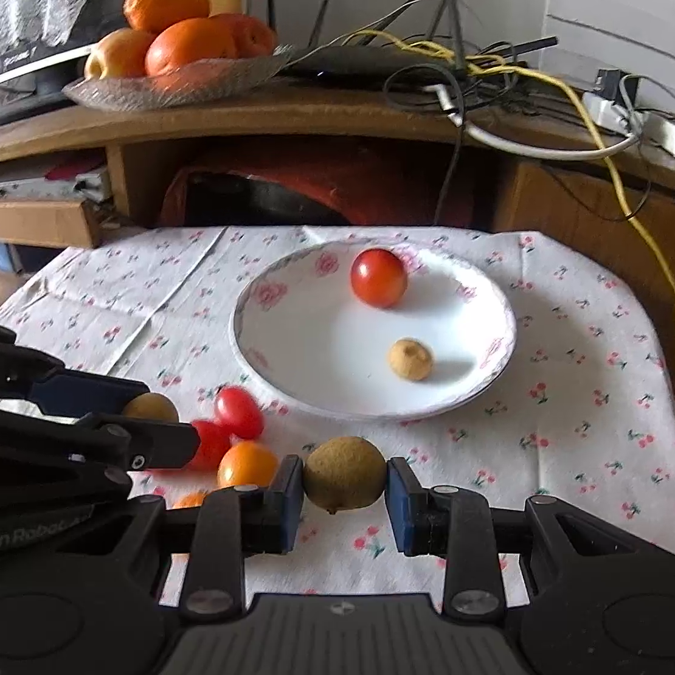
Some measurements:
Tip to tip, the oval tomato at (238, 413) measures about 1.3 in.
The distance from the camera to the oval tomato at (238, 413) is 9.7 in.
Measured point to point, the white plate at (302, 331) and the oval tomato at (238, 413) are 3.6 in apart.
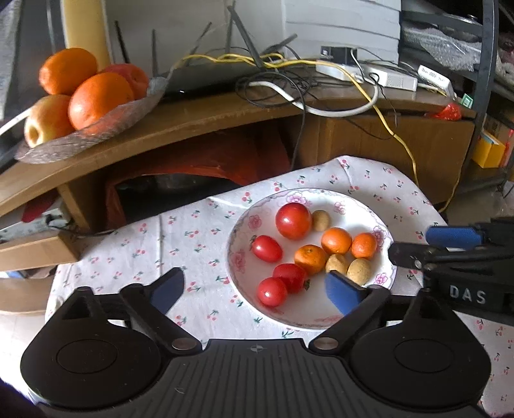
The distance from the camera to the red tomato at (293, 218) is 10.4 in.
Measured point to point, the white plate at (307, 309) and the smaller orange at (309, 257) are 2.1 in apart.
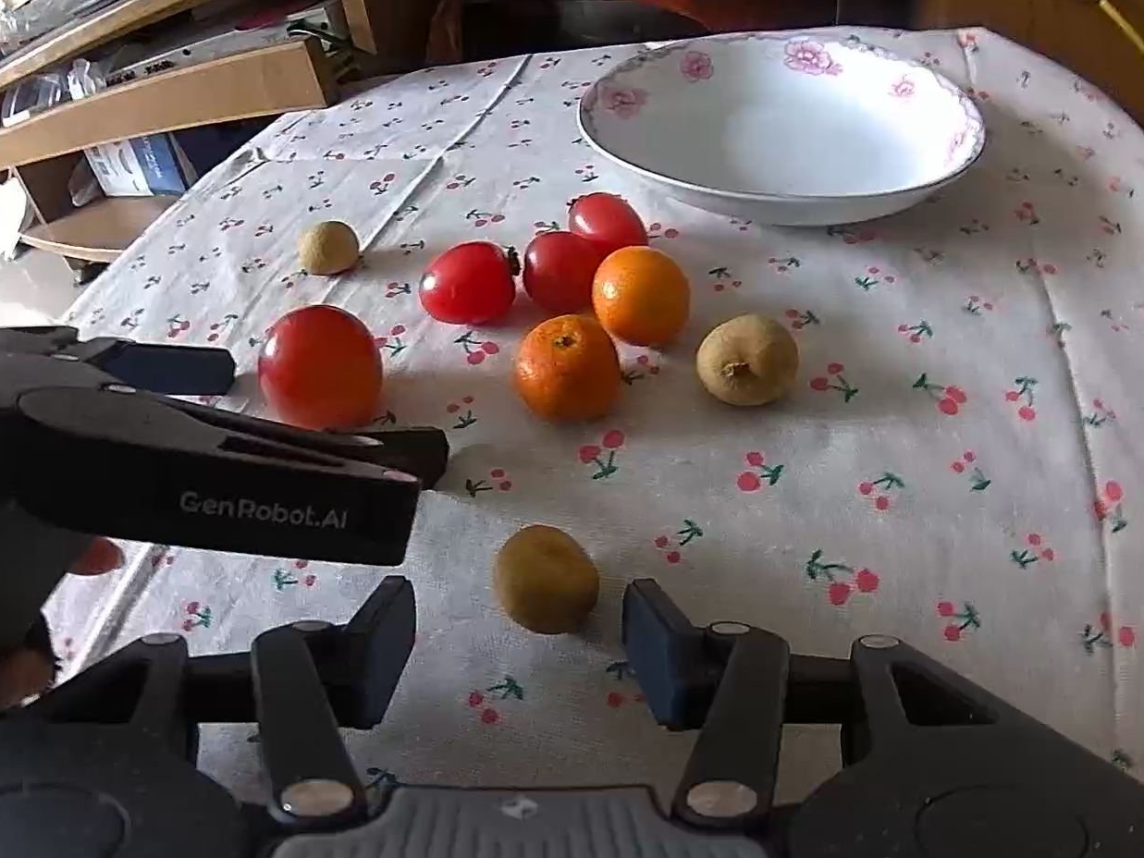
The distance from the camera to the white plate is 11.7 in.
Measured point to point, the smaller orange at (639, 294) and the white plate at (762, 128) are 6.3 in apart.
